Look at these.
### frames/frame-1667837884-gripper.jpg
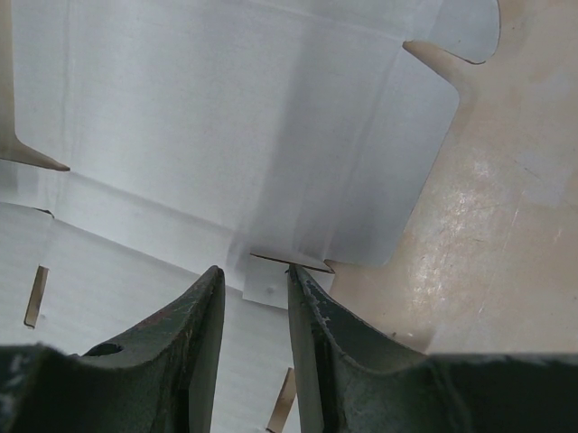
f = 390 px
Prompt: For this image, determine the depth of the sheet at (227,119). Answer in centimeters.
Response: 14.0 centimeters

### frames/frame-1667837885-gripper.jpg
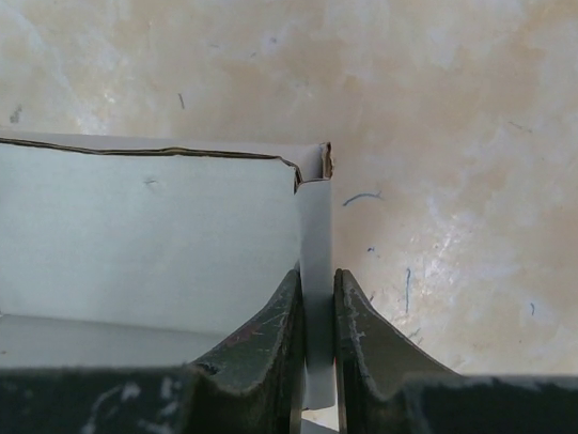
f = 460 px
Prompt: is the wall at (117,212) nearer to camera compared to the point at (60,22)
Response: yes

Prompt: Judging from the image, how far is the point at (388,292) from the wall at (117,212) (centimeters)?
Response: 14.6 centimeters

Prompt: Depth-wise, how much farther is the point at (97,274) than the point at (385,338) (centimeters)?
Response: 7.7 centimeters

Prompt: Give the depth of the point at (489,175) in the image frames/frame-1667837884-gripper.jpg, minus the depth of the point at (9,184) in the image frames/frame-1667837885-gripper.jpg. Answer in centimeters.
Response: -2.3 centimeters

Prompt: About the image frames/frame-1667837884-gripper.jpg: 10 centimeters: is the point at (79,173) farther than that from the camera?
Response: yes

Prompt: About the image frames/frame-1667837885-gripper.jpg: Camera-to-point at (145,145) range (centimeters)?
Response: 14.0 centimeters

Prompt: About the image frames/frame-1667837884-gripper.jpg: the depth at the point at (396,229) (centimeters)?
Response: 14.1 centimeters

